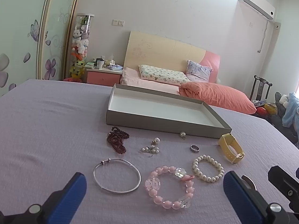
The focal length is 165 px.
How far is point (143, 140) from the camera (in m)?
0.34
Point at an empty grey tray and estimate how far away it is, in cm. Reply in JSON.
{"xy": [167, 124], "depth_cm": 38.4}
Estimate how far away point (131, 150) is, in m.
0.30
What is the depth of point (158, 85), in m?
1.86
